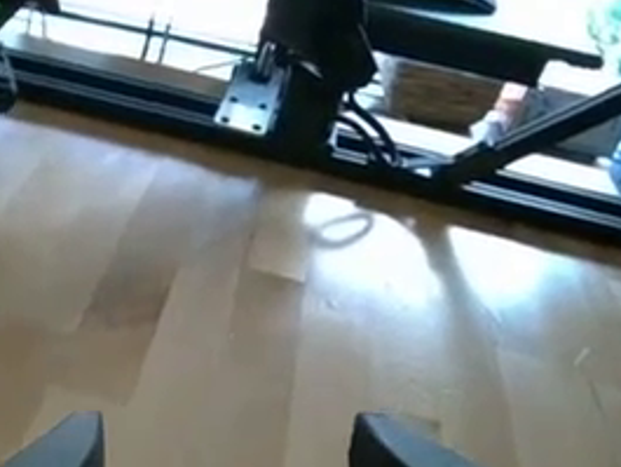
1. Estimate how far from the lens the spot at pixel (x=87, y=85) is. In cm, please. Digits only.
74.9
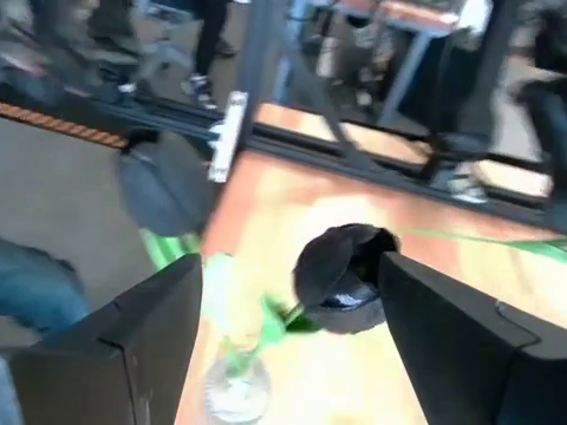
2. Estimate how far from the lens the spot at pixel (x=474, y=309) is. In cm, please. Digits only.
7.4
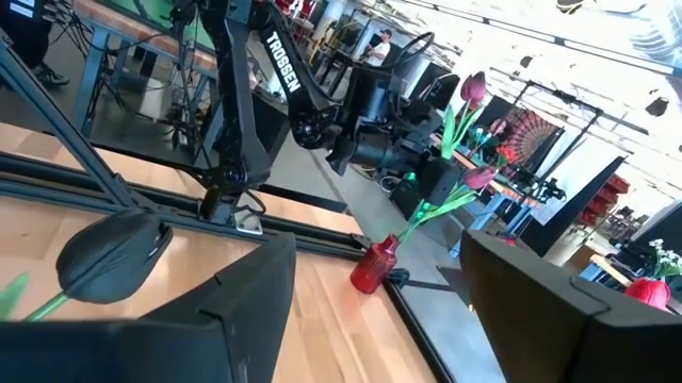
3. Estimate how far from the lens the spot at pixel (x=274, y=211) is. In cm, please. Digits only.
77.7
